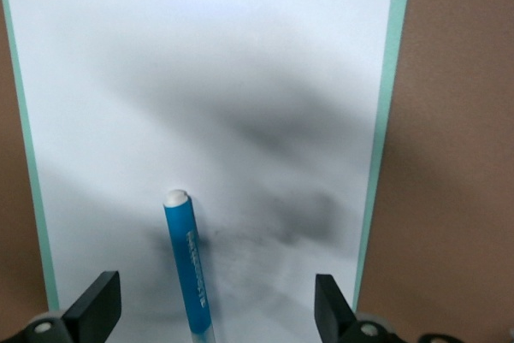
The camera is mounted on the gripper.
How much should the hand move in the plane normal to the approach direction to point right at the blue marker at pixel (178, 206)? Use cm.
The gripper should go 3 cm left and 3 cm up.

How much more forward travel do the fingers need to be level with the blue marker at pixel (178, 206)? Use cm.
Roughly 4 cm ahead of the tips.

